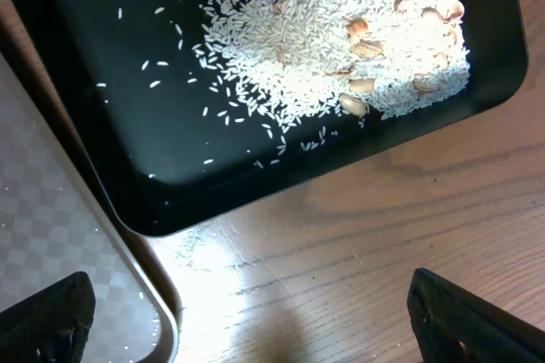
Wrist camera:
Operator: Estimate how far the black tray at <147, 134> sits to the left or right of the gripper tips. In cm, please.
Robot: left 6.8 centimeters
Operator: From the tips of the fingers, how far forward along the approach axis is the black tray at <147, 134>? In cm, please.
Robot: 14.8 centimeters
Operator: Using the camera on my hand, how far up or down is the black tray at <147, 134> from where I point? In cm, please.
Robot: up 0.5 centimeters
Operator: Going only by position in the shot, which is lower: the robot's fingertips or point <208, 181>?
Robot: the robot's fingertips
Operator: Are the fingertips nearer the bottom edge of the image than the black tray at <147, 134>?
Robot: yes
